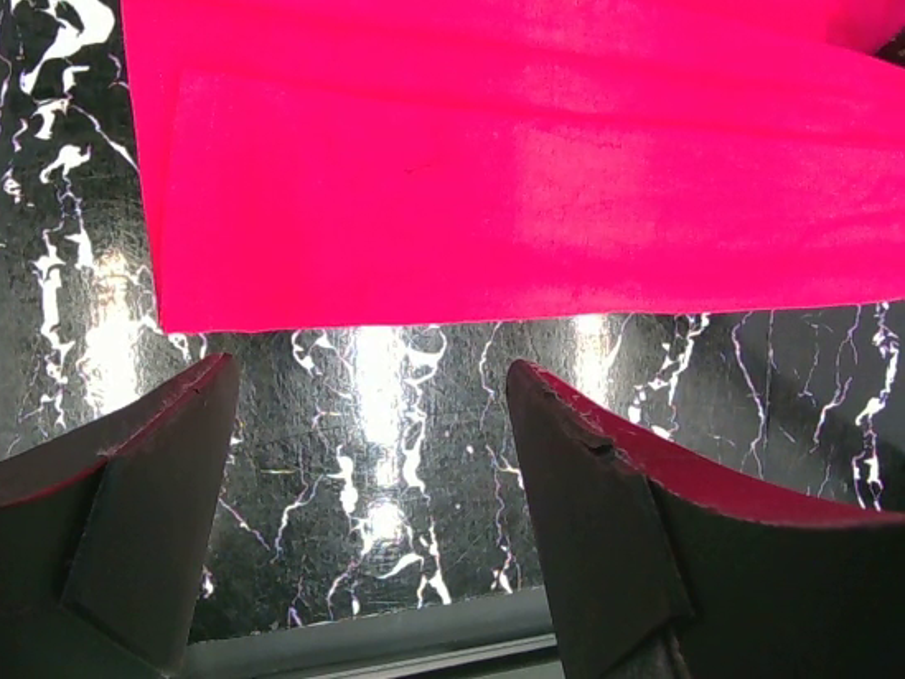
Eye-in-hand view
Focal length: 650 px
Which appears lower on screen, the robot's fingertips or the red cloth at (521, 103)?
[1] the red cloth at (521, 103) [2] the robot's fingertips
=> 2
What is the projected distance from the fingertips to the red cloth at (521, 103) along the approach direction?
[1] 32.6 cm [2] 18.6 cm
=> 2
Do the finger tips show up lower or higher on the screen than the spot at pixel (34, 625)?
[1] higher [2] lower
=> 1
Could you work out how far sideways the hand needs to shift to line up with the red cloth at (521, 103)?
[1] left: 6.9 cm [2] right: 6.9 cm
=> 2
